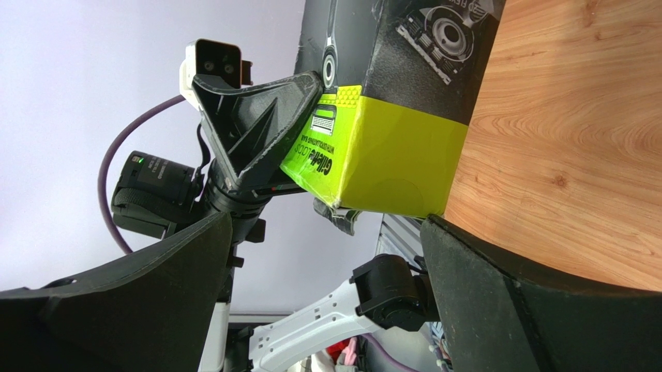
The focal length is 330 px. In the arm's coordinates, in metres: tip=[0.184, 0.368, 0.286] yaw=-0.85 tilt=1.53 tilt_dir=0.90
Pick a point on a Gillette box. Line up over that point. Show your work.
Gillette box: at (396, 52)
Spot straight below the gripper: right of the image
Gap right in the image ≈ 0.060 m (measured in the arm's xy plane; from this camera angle, the point appears left of the landing spot)
Gap up in the image ≈ 0.044 m
Image right, in the arm's axes = (cos(yaw), sin(yaw)) = (cos(-0.85), sin(-0.85)) = (0.660, -0.751)
Image up, in the arm's axes = (-sin(yaw), cos(yaw)) = (0.751, 0.660)
Move = gap right × image right + gap up × image up = 0.060 × (0.660, -0.751) + 0.044 × (0.751, 0.660) = (0.073, -0.016) m
Goal = tip + move = (0.184, 0.368) + (0.073, -0.016) = (0.257, 0.352) m
Length of the move = √(0.073² + (-0.016)²) = 0.075 m
Lined up before the move (within 0.02 m)? 0.075 ≥ 0.02, so no
